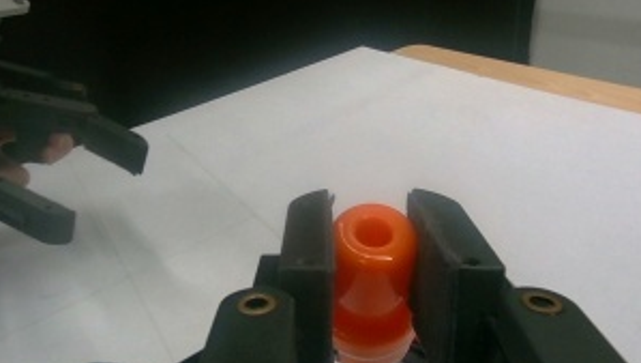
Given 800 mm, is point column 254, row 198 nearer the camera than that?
yes
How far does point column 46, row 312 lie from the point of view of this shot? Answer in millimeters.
276 mm or so.
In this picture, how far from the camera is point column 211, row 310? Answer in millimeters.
The camera is 259 mm from point column 211, row 310.
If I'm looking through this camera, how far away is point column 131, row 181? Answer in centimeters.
Roughly 40 cm.
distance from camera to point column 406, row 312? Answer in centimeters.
Approximately 10 cm.
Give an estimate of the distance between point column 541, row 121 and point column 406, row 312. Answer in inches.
~14 in
